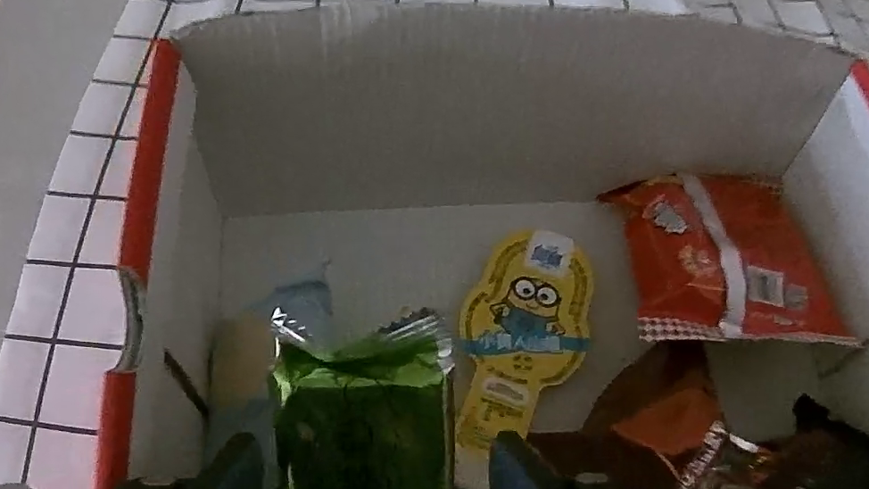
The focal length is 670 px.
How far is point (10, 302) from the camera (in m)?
0.277
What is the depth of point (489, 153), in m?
0.268
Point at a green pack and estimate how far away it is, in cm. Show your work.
Pixel: (366, 411)
Endpoints: (284, 475), (452, 473)
Apparent size = √((452 − 284)² + (475 − 473)²) = 168 px
True size ≈ 4.3 cm
Distance = focal length × true size ÷ apparent size = 670 × 4.3 ÷ 168 = 17.1 cm
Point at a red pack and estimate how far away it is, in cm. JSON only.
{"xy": [723, 262], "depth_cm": 22.9}
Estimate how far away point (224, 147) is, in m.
0.252
